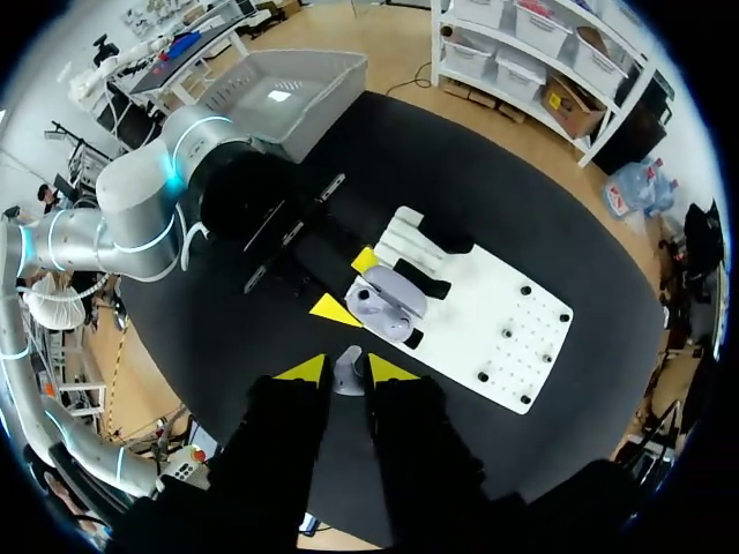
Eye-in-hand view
closer to camera: the open earbud case @ (387, 301) or the spot at (483, 372)?
A) the open earbud case @ (387, 301)
B) the spot at (483, 372)
A)
So how far away from us is the spot at (468, 154) in this picture?
A) 91.1 cm
B) 18.6 cm
C) 31.6 cm
D) 53.6 cm
C)
Could you check which is nearer to the camera, the spot at (301, 76) or the spot at (289, 200)?
A) the spot at (289, 200)
B) the spot at (301, 76)
A)
